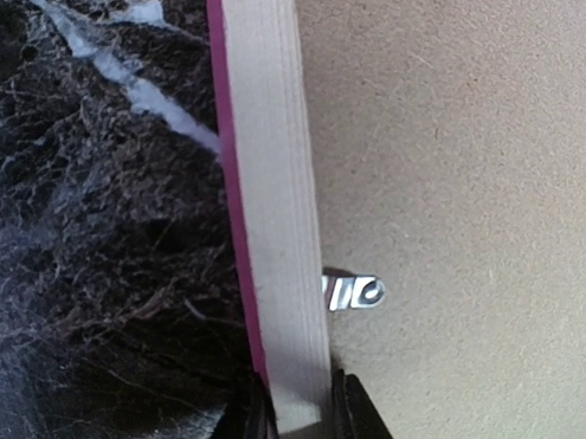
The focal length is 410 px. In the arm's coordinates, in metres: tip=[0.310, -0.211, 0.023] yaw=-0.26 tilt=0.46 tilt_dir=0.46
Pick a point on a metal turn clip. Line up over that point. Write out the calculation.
Metal turn clip: pixel (354, 294)
Spot straight below the gripper: (300, 392)
Offset right in the picture: about 0.015 m
Offset up in the picture: about 0.025 m
Picture right, in the arm's axes = (cos(yaw), sin(yaw)) = (cos(-0.26), sin(-0.26)) = (0.966, -0.257)
Picture up, in the arm's axes = (-sin(yaw), cos(yaw)) = (0.257, 0.966)
Move = offset right * picture right + offset up * picture up = 0.015 * (0.966, -0.257) + 0.025 * (0.257, 0.966) = (0.021, 0.020) m
New position = tip + move = (0.310, -0.211) + (0.021, 0.020) = (0.331, -0.191) m
Distance to move = sqrt(0.021^2 + 0.020^2) = 0.029 m
Lined up before the move (within 0.02 m)? 0.029 >= 0.02, so no
